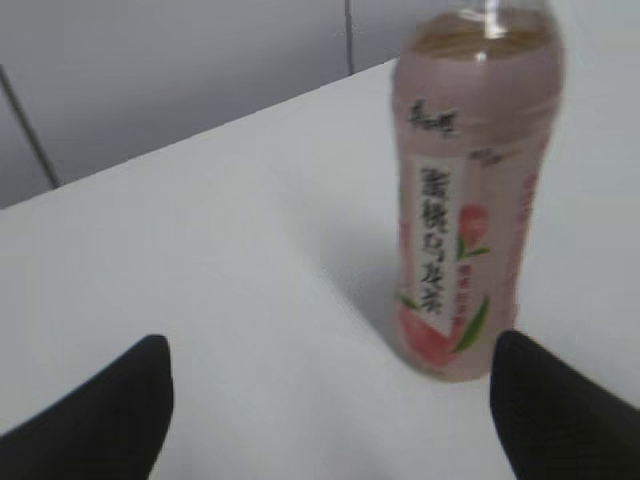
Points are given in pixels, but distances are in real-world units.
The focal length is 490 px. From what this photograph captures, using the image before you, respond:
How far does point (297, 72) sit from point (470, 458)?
19.32 inches

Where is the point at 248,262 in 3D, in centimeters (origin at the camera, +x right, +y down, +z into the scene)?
(-4.2, 2.3, 29.0)

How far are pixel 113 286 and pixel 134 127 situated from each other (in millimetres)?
280

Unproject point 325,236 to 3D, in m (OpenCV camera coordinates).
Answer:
(0.003, 0.008, 0.299)

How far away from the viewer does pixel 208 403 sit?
22.5 cm

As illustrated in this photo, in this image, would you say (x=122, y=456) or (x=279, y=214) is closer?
(x=122, y=456)

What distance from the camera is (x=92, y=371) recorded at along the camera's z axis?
0.246 m

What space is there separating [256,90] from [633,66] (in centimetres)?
37.4

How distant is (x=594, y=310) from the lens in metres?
0.240

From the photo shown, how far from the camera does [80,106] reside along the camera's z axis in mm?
483

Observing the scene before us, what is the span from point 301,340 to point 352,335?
2.5cm

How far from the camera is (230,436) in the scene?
0.697ft

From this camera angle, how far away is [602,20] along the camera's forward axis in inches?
19.60

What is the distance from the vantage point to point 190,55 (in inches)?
20.32

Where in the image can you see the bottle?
[470, 200]

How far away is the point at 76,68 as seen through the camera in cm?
46.6

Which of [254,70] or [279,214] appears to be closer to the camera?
[279,214]

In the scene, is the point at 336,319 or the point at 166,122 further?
the point at 166,122
